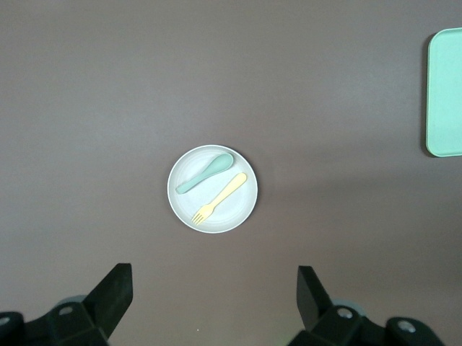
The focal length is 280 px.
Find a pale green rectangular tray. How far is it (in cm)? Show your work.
Position in the image: (446, 92)
Endpoints: (443, 29), (443, 156)
Size in pixels = 156 - 29 = 127 px
Actual size ≈ 26.6 cm
Distance from the camera = focal length × actual size / size in pixels = 280 × 26.6 / 127 = 58.6 cm
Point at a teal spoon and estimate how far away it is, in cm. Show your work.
Position in the image: (204, 174)
Endpoints: (176, 188), (233, 156)
Size in pixels = √((233 - 176)² + (188 - 156)²) = 65 px
Actual size ≈ 14.8 cm
Distance from the camera = focal length × actual size / size in pixels = 280 × 14.8 / 65 = 63.8 cm
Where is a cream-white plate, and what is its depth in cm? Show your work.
Position in the image: (232, 215)
Endpoints: (167, 189), (258, 189)
Size in pixels = 258 - 167 = 91 px
Actual size ≈ 20.4 cm
Distance from the camera = focal length × actual size / size in pixels = 280 × 20.4 / 91 = 62.8 cm
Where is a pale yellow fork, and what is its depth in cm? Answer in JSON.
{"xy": [219, 197], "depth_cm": 63.4}
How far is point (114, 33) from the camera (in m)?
0.594
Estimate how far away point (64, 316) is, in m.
0.101
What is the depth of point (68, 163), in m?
0.635
